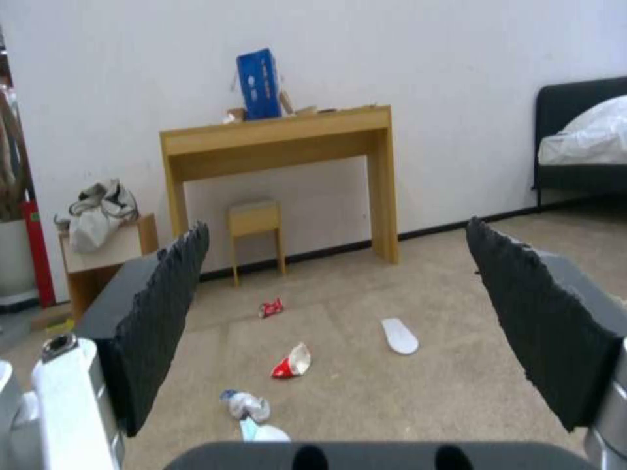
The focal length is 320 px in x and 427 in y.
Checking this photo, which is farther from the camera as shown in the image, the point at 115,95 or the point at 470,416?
the point at 115,95

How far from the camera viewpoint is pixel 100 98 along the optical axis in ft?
6.80

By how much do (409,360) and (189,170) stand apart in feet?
5.35

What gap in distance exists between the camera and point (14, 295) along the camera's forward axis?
86.41 inches

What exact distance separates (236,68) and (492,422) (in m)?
2.11

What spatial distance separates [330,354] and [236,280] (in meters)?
1.03

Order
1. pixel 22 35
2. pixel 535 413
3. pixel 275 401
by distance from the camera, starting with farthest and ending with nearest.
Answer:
pixel 22 35, pixel 275 401, pixel 535 413

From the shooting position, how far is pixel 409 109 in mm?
2496

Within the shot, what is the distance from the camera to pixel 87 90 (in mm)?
2054

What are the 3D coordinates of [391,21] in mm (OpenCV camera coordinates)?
(589, -1221, 2387)

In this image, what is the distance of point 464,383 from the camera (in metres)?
1.02

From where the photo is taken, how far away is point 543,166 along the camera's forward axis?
2.72 m

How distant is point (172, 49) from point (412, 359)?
206.4cm

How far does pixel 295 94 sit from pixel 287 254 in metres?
0.89

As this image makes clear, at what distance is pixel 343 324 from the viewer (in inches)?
57.75

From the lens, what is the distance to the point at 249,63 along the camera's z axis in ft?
6.18

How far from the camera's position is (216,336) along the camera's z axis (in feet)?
5.01

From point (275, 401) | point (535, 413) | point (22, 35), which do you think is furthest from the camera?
point (22, 35)

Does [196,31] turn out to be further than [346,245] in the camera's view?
No

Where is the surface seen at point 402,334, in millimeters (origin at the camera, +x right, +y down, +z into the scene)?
(366, 304, 1304)

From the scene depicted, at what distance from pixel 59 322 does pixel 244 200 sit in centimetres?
123.6

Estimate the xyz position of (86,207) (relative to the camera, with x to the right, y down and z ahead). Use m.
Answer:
(-1.227, -0.115, 1.705)
